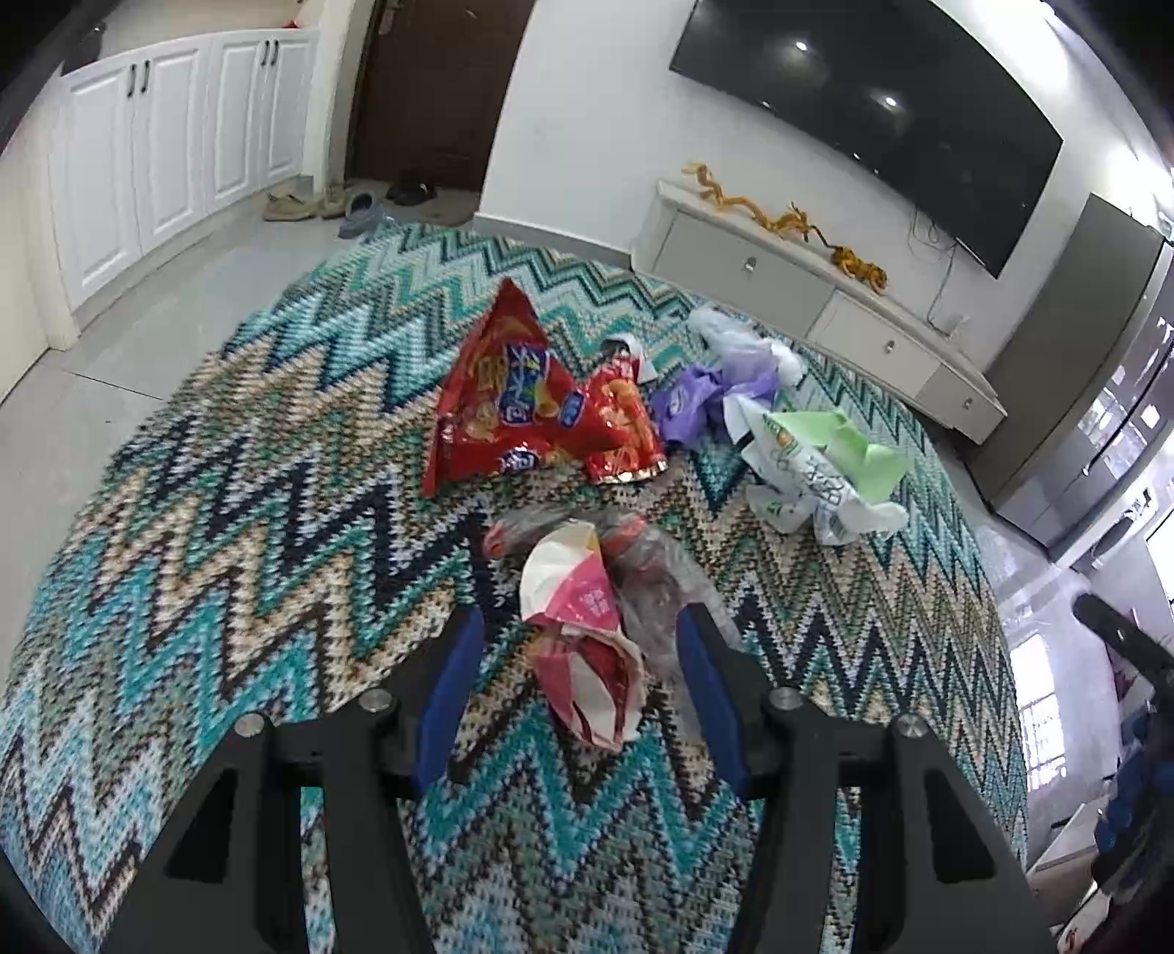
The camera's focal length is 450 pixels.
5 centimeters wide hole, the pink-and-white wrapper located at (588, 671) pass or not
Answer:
yes
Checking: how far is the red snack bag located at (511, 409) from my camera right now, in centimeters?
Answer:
18.2 centimeters
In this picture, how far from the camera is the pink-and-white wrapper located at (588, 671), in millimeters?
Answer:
120 millimeters
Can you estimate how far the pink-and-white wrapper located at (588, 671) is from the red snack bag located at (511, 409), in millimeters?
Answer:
109 millimeters
